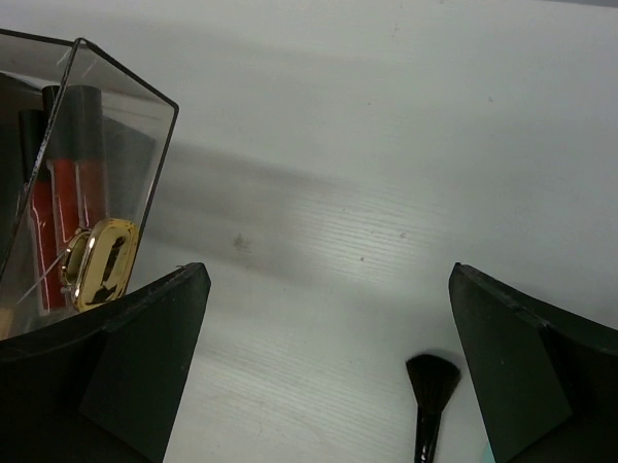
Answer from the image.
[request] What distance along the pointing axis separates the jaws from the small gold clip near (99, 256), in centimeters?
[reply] 1.0 centimeters
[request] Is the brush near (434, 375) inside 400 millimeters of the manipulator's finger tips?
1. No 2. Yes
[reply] 2
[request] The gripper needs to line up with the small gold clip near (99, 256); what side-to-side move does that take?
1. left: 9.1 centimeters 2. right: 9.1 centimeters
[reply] 1
